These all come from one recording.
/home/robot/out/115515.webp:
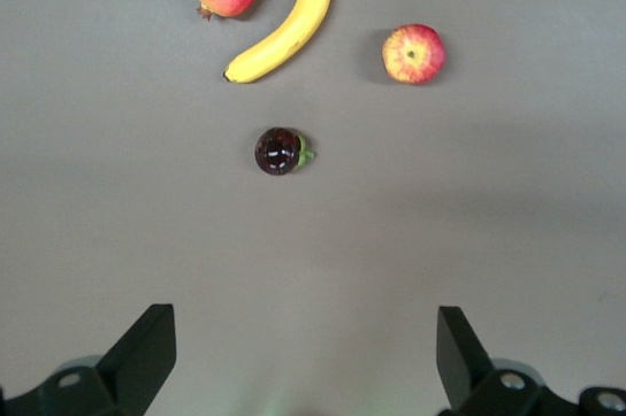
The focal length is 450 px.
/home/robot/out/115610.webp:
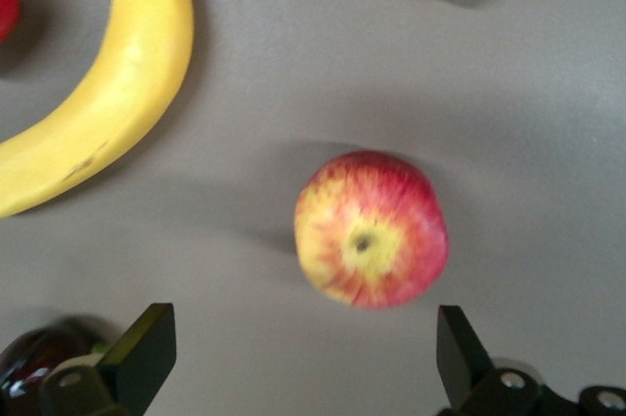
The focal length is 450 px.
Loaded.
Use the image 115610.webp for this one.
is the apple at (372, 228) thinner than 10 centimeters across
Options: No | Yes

Yes

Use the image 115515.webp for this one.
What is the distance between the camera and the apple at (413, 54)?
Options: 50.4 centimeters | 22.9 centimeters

50.4 centimeters

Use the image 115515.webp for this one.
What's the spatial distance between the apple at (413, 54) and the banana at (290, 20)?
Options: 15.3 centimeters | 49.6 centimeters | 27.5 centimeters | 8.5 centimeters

15.3 centimeters

